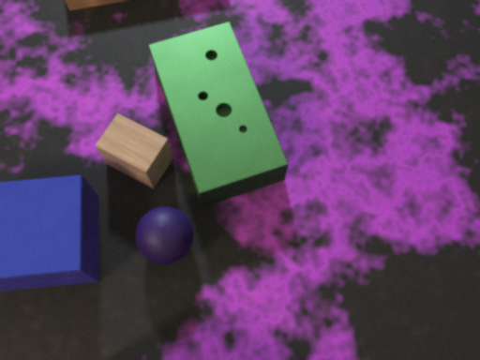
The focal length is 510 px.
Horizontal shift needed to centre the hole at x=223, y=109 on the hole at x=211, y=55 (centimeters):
4.8 cm
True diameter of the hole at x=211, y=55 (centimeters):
0.9 cm
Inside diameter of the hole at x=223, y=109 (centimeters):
1.2 cm
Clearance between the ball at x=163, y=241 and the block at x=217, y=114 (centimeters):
1.6 cm
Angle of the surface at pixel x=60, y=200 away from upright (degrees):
90°
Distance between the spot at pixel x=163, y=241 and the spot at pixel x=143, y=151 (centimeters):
6.8 cm
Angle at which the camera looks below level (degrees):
70°
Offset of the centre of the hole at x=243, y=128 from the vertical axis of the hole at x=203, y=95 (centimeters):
4.0 cm
